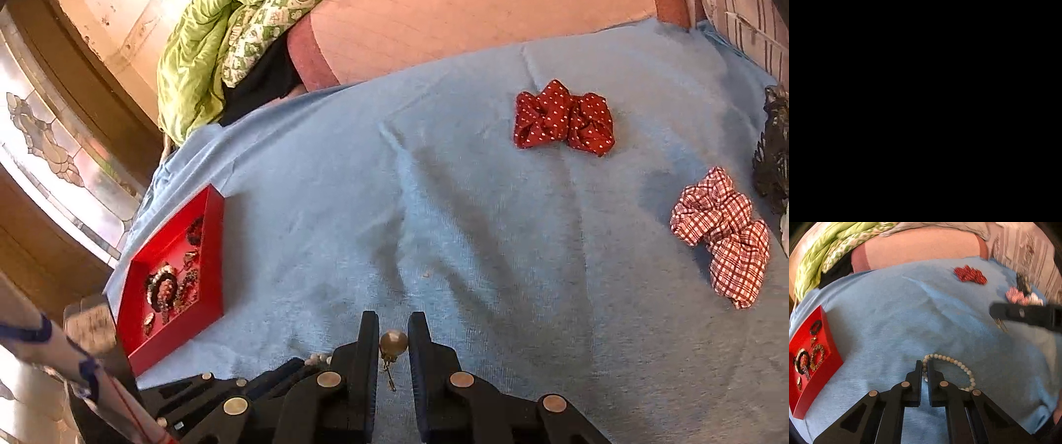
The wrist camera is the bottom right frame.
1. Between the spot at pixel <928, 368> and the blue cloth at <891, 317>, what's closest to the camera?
the spot at pixel <928, 368>
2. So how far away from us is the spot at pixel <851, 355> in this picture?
approximately 13.9 cm
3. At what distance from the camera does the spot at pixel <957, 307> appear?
approximately 18.9 cm
